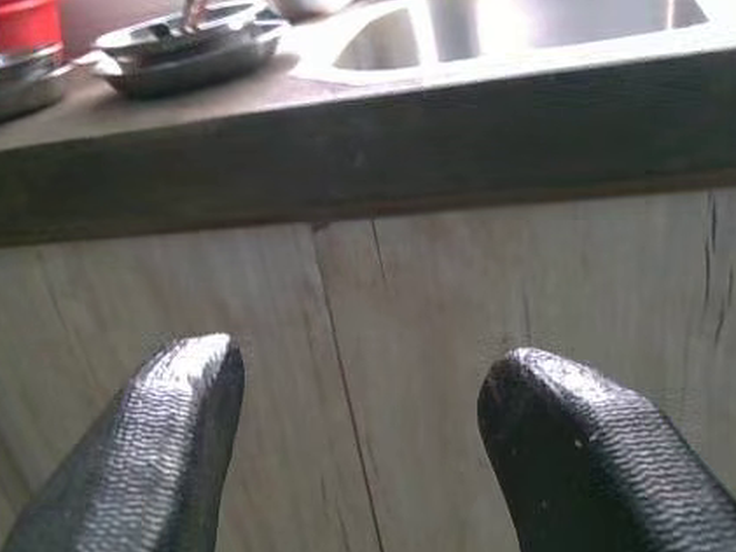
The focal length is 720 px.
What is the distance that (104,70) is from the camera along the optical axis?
600 mm

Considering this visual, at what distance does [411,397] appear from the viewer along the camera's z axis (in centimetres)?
60.8

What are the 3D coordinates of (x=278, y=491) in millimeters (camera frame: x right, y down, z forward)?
(-90, 217, 704)

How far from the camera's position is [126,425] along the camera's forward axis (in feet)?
0.22

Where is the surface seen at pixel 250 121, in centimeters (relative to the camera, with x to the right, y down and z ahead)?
(-8.1, -10.6, 49.1)

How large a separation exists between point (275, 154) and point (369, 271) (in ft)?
0.39

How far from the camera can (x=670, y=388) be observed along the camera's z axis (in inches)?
21.57

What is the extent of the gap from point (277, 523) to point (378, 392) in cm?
22.1

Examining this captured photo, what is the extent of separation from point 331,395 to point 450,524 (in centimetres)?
18.2

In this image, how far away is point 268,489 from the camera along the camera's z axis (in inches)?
27.79

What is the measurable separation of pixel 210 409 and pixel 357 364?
52.9 centimetres

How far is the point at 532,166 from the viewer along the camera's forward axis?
468 millimetres

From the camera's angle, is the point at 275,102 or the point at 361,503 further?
the point at 361,503

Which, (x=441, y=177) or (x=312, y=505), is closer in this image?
(x=441, y=177)

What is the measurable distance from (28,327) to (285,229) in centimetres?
29.4

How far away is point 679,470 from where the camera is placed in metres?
0.07

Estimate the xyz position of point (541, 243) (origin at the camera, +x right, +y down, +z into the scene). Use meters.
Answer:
(0.120, -0.022, 0.509)

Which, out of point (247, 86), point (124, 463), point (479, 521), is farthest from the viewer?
point (479, 521)

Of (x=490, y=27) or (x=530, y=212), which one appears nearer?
(x=530, y=212)

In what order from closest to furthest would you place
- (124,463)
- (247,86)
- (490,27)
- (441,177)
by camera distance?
(124,463), (441,177), (247,86), (490,27)

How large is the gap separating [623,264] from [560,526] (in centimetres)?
45.5

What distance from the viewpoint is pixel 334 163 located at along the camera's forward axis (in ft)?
1.62

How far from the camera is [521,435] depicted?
0.09 metres
